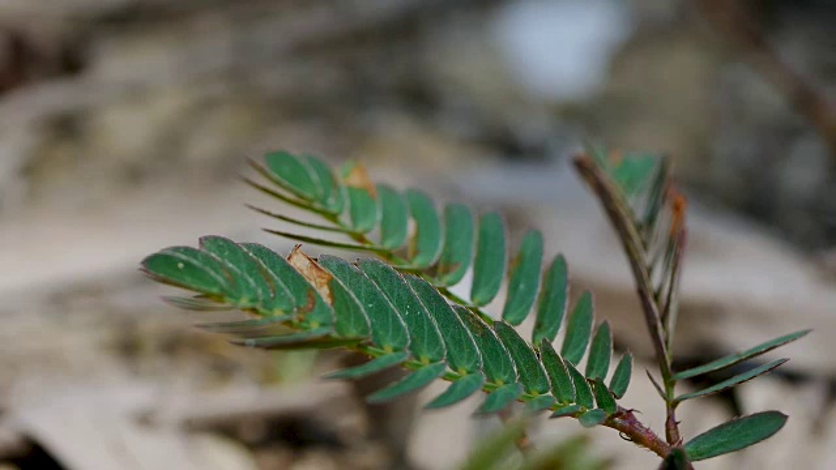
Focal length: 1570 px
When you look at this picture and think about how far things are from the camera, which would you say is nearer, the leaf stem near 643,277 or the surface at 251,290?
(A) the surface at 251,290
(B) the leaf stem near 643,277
A
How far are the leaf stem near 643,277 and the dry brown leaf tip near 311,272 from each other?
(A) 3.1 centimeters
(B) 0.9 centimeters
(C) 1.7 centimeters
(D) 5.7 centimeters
A
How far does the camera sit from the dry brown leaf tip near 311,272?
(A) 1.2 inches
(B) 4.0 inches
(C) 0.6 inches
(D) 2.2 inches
B
